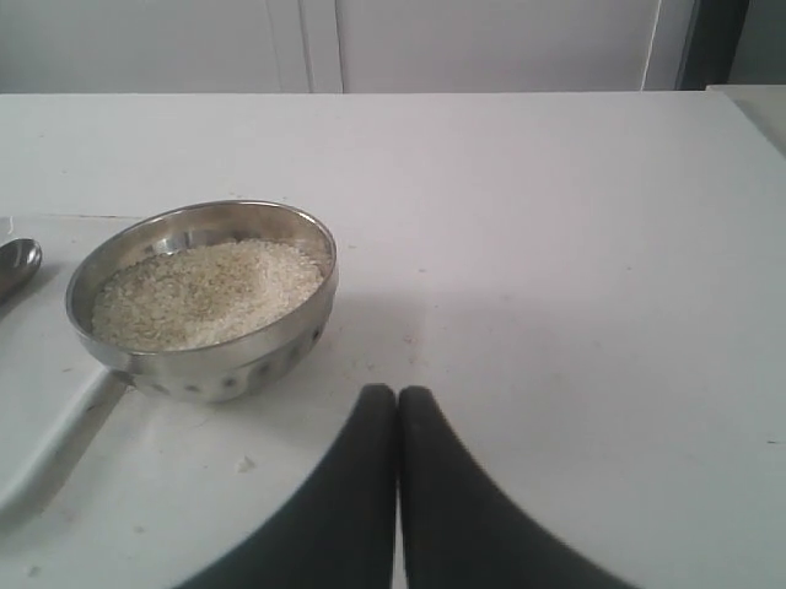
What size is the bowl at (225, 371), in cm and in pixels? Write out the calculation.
Physical span ≈ 13.9 cm
Edge pixels: (65, 301), (332, 301)
Span in pixels = 332 − 65 = 267 px
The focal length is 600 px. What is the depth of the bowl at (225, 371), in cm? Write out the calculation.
Depth = focal length × physical span ÷ span in pixels = 600 × 13.9 ÷ 267 = 31.2 cm
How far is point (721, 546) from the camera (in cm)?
27.2
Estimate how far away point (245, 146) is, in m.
0.642
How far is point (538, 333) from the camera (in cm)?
38.9
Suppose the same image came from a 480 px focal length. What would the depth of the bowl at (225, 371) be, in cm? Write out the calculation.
Depth = focal length × physical span ÷ span in pixels = 480 × 13.9 ÷ 267 = 25.0 cm
